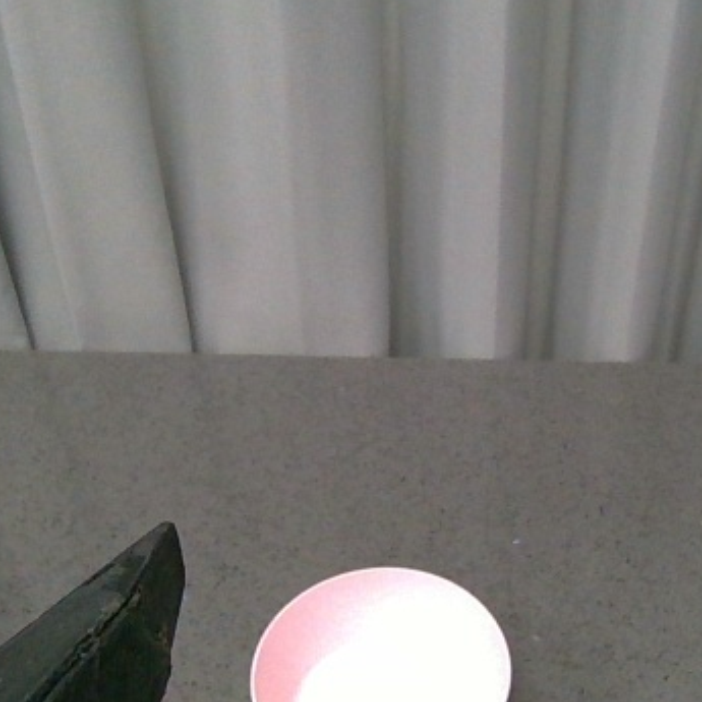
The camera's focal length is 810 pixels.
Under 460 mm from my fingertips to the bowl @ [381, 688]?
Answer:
Yep.
